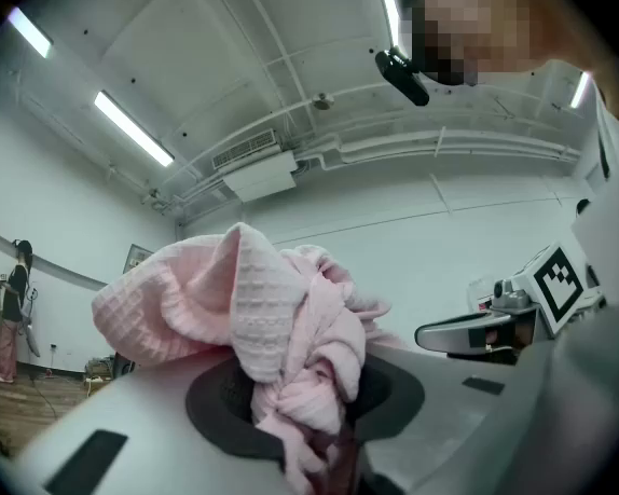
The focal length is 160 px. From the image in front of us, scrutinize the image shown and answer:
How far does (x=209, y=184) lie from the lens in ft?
7.52

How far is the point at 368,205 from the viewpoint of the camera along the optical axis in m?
1.98

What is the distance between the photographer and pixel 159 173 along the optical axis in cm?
201.3

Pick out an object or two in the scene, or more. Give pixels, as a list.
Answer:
- cloth (282,335)

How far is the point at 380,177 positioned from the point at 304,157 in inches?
42.34

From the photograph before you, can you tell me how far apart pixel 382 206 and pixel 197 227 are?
333.0 centimetres

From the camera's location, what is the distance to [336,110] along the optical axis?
1.81m

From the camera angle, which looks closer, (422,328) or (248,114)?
(422,328)

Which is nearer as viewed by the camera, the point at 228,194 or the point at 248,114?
the point at 248,114

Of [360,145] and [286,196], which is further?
[286,196]

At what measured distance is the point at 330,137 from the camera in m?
1.75

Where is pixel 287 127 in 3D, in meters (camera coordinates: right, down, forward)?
(-0.265, -1.509, 1.791)

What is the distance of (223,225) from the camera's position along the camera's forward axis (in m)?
2.65

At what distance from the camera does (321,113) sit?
1.85 meters

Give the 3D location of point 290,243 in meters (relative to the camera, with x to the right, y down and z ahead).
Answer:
(-0.241, -0.056, 2.071)

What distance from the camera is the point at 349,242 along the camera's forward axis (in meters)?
1.84

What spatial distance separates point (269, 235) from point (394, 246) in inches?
63.63

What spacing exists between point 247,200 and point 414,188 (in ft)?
7.76
